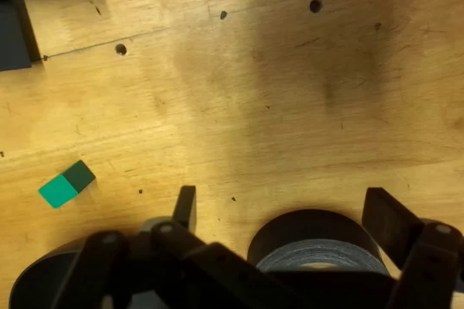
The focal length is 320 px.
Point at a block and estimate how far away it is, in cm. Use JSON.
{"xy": [67, 185], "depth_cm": 28.0}
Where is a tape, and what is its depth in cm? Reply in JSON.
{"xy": [312, 236], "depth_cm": 26.1}
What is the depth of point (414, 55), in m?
0.241
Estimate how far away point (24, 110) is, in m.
0.295
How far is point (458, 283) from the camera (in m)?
0.115
